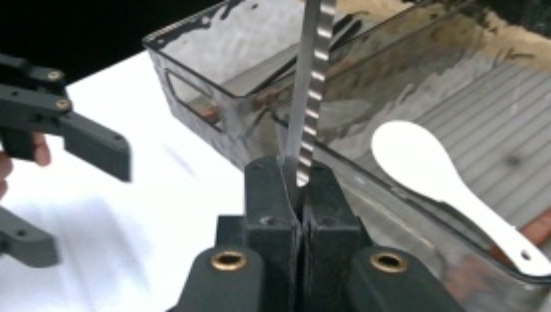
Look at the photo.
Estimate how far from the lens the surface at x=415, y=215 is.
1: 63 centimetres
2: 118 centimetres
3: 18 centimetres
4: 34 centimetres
3
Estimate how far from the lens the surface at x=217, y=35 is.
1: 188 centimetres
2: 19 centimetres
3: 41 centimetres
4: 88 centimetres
3
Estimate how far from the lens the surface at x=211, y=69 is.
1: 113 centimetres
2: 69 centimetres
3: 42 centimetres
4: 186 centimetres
3
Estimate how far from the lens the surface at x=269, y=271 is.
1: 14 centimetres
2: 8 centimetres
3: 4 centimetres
2
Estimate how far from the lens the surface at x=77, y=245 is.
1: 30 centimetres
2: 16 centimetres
1
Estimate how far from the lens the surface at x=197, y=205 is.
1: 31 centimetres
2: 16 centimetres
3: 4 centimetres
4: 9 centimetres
1
